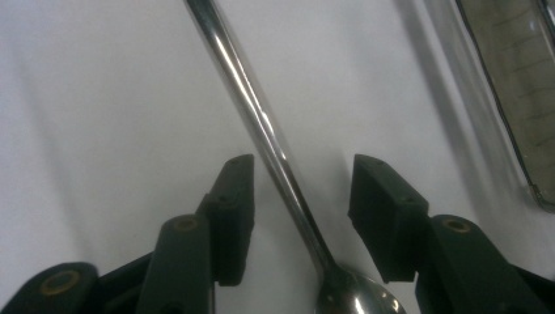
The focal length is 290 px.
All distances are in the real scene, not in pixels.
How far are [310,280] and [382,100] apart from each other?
0.079 m

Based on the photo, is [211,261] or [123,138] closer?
[211,261]

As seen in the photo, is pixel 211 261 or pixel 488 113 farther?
pixel 488 113

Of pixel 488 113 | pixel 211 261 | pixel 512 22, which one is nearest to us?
pixel 211 261

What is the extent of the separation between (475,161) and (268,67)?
0.093 meters

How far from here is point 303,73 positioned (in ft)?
0.382

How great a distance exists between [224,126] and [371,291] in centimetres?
8.5

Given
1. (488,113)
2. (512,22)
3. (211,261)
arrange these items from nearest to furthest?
(211,261), (512,22), (488,113)

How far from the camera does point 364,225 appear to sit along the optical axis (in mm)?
86

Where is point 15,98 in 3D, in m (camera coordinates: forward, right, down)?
(0.113, -0.105, -0.023)

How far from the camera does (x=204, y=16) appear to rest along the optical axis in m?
0.115

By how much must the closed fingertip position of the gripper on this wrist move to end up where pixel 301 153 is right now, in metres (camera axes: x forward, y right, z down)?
(0.003, 0.001, -0.008)

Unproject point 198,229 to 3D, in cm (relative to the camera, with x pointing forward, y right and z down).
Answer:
(6.3, -1.8, 1.6)

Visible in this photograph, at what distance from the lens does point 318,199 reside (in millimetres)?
114

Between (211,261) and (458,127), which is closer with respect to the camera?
(211,261)

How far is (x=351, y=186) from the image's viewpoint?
10.9 cm

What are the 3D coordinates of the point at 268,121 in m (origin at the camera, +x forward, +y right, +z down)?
(0.115, -0.003, -0.015)

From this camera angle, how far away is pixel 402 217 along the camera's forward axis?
6.7 cm

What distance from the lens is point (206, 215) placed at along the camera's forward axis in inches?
2.68

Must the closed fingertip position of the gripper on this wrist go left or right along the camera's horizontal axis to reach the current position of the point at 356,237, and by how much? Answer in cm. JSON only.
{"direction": "right", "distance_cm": 2.3}

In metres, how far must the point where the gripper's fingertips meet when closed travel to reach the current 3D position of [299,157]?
0.007

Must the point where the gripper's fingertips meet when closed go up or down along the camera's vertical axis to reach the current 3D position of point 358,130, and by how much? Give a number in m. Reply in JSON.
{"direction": "up", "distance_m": 0.018}

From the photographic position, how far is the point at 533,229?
0.379 feet

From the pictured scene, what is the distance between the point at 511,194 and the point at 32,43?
0.204 m

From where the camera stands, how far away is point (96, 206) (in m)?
0.112

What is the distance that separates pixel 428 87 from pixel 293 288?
0.324 ft

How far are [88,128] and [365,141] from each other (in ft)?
0.367
